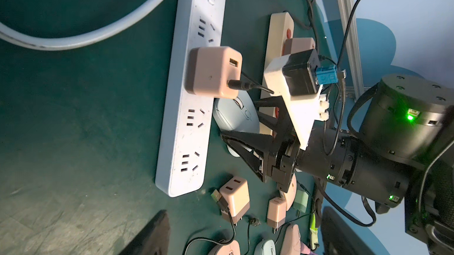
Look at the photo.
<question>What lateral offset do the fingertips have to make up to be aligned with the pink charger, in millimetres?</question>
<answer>28 mm to the left.</answer>
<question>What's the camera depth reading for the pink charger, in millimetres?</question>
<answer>170 mm.</answer>
